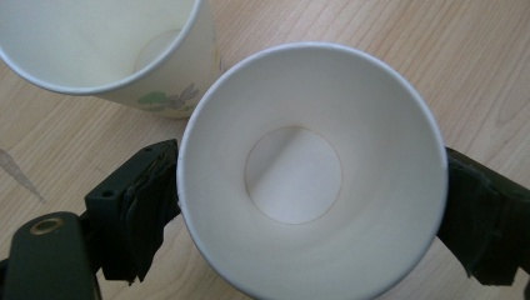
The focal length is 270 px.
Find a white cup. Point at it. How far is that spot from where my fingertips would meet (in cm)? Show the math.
Where the fingertips would meet: pixel (288, 168), depth ≈ 11.4 cm
White cup: pixel (311, 173), depth ≈ 15.1 cm
Forward = object depth − fingertip depth = 15.1 − 11.4 = 3.7 cm
Right of the fingertips ≈ 1.6 cm
Down from the fingertips ≈ 0.5 cm
Straight-line distance = √(forward² + right² + down²) = √(3.7² + 1.6² + 0.5²) = 4.1 cm
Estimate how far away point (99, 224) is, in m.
0.064
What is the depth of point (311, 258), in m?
0.086
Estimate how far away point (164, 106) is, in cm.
11.8
